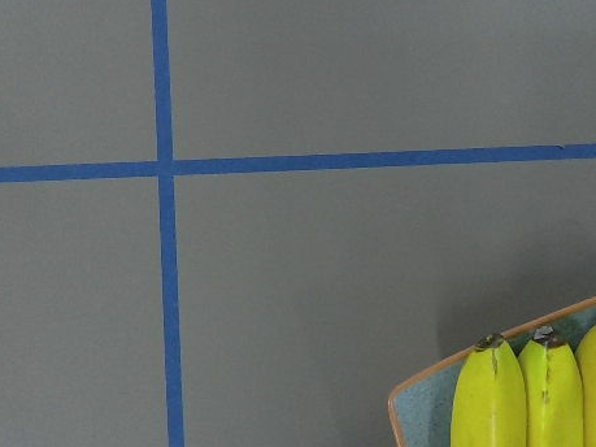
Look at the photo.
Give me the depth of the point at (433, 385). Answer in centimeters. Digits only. 33.9
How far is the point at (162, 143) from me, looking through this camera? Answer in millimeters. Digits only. 406
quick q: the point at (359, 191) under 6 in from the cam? No
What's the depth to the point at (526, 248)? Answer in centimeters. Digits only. 40.3
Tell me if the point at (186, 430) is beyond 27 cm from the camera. Yes
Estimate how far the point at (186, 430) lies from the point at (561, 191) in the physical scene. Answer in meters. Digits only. 0.299
